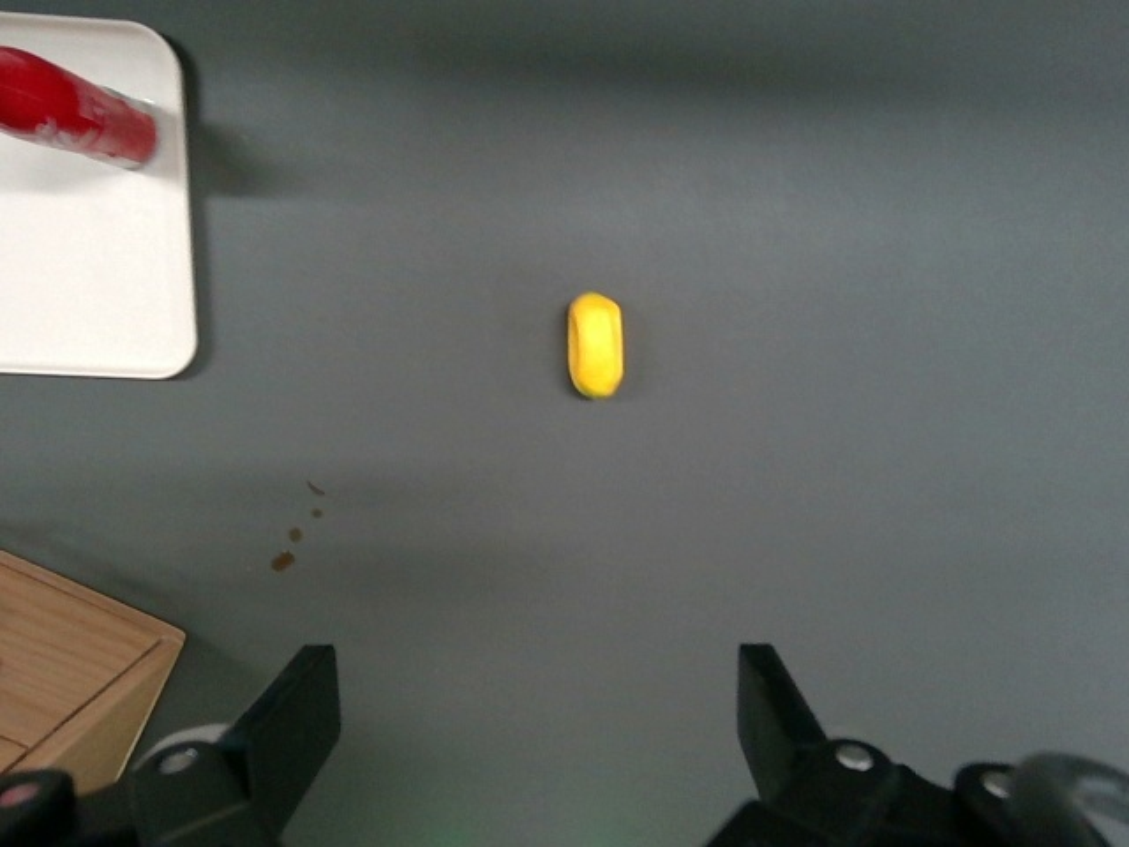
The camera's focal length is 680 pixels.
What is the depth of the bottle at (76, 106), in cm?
43.8
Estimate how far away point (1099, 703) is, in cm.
66.2
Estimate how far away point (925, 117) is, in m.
0.549
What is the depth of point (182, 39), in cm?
51.1
